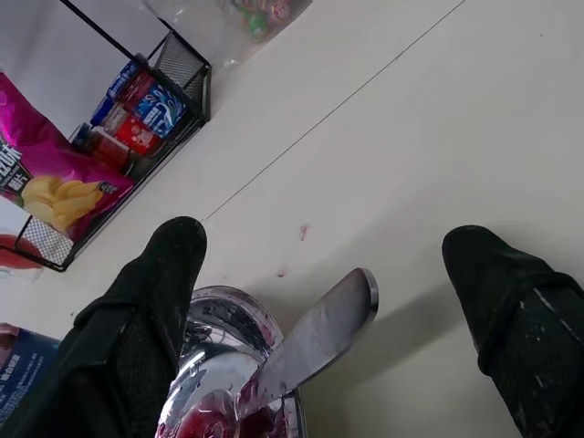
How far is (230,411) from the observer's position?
0.14m

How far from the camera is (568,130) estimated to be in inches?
4.33

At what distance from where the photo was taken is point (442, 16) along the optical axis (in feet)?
0.63

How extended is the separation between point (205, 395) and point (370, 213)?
106 mm

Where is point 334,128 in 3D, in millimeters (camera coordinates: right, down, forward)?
(26, -53, 207)

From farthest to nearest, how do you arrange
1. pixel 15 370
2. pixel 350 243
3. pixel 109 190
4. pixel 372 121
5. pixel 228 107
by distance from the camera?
pixel 109 190 → pixel 228 107 → pixel 15 370 → pixel 372 121 → pixel 350 243

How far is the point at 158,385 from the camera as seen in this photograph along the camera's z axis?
0.07 meters

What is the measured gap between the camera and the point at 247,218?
0.22 metres

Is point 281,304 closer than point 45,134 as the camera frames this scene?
Yes

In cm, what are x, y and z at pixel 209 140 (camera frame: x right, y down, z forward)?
(-7.8, -7.7, 35.4)

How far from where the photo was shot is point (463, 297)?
8.8 centimetres

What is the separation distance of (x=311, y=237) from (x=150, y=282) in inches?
4.06

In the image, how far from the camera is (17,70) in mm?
536

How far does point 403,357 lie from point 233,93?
1.116 ft

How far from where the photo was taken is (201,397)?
0.16 meters

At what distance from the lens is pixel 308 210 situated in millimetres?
180

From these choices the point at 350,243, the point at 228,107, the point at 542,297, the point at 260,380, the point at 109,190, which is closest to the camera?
the point at 542,297

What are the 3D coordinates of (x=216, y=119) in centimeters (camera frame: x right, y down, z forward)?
(-7.5, -10.5, 37.5)

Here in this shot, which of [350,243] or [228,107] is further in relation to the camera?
[228,107]

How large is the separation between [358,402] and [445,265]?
0.05m

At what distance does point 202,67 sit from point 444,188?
41.7cm

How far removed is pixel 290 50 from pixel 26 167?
0.33m

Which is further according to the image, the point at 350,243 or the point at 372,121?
the point at 372,121
